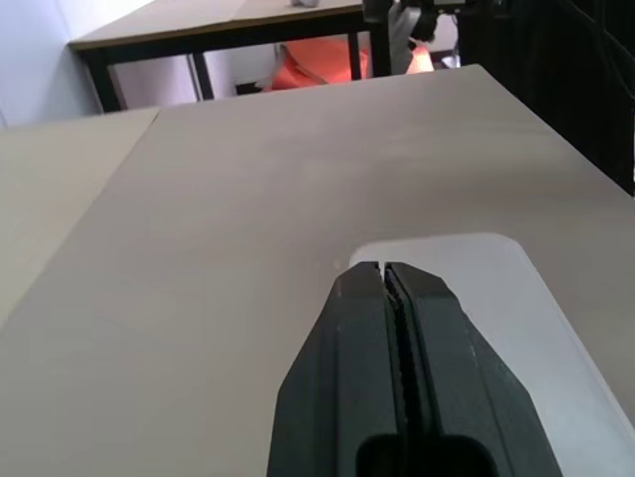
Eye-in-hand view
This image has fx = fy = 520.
I'd like the distance from the camera to point (578, 189). Round it. Reply in plain English.
In camera coordinates, point (578, 189) has a depth of 0.34 m.

Tell me the distance from the camera to point (104, 168). Round it. Reply in plain English.
Point (104, 168) sits 0.51 m from the camera.

What depth does the camera see point (367, 243) at? Round it. Reply in plain English.
The camera is separated from point (367, 243) by 0.32 m.

Can you estimate how far point (137, 148) is from point (64, 216)? Round it. Reply in plain English.
A straight line from point (64, 216) to point (137, 148) would be 0.15 m long.

Depth ordering question: point (114, 185) in front of point (378, 344) relative to the camera?
No.

How far is point (64, 216) from where the picture was taken? Round it. Reply in plain English.
The z-distance from the camera to point (64, 216) is 0.43 m.

Please determine how far apart point (114, 185) and point (104, 168) are. Round it. Reply in plain English.
Taking depth into account, point (114, 185) and point (104, 168) are 0.05 m apart.

the depth at point (137, 148)? Round it. Reply in plain English.
The range from the camera to point (137, 148) is 0.55 m.

